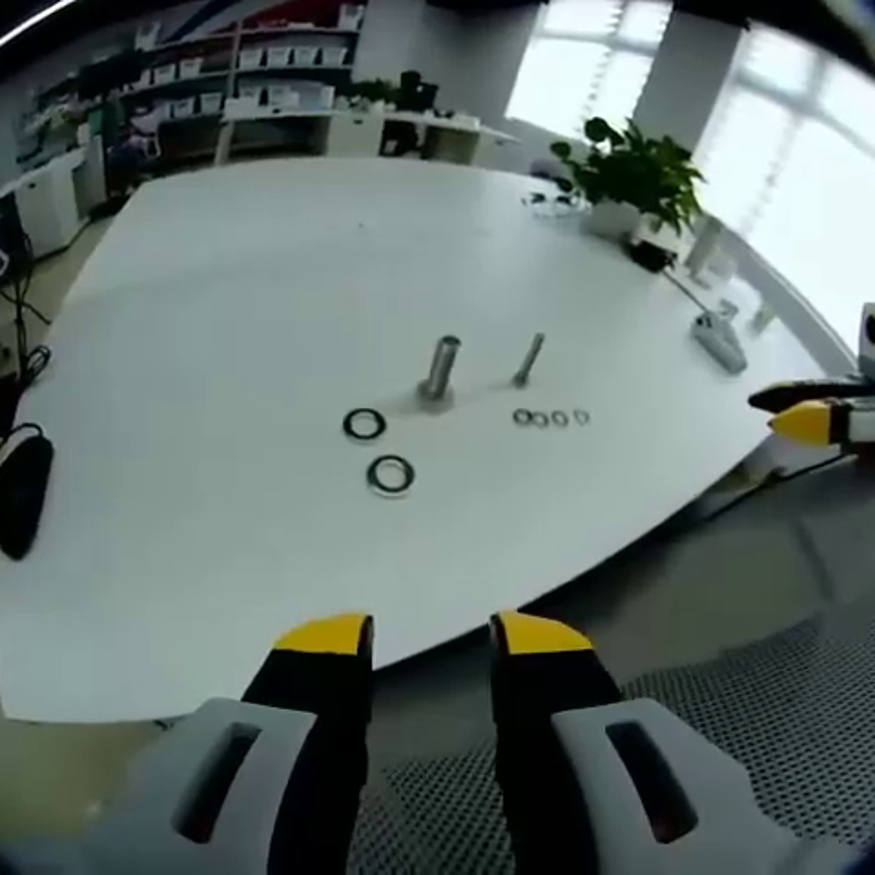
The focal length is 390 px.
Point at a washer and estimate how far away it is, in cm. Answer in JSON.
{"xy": [378, 463], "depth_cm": 29.1}
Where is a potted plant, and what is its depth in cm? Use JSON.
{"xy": [633, 174], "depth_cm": 66.3}
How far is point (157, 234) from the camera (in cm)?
46.3
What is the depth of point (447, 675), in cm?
21.4
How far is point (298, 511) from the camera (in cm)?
25.5
